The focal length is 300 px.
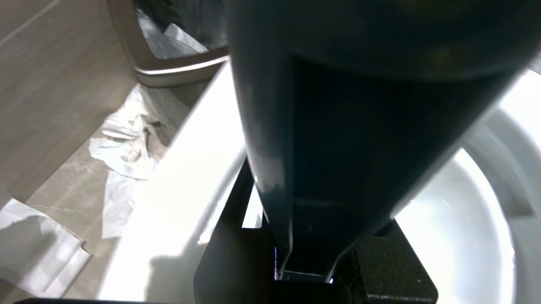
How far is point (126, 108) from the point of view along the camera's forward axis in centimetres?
66.3

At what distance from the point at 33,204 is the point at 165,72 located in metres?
0.437

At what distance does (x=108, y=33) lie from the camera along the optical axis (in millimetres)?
541

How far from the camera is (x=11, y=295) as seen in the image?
529 millimetres

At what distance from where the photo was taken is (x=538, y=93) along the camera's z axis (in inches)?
9.69

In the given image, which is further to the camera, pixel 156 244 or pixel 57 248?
pixel 57 248

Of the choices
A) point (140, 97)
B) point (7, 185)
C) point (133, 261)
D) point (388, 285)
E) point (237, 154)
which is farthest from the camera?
point (140, 97)

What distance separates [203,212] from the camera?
0.193 meters

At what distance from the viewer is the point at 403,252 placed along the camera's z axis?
0.079 metres

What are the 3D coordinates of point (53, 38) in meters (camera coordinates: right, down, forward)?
(-0.332, -0.174, 0.455)

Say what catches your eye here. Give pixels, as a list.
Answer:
- dark teal handle (344, 103)

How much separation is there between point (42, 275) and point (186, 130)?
1.815 feet

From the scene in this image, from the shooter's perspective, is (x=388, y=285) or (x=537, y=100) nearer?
(x=388, y=285)

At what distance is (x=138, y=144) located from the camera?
62.7cm

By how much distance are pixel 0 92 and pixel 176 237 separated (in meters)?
0.432

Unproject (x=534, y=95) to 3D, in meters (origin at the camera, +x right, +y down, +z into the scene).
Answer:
(0.224, -0.048, 0.247)

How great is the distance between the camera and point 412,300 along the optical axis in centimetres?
6.7

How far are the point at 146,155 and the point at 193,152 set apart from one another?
18.29 inches
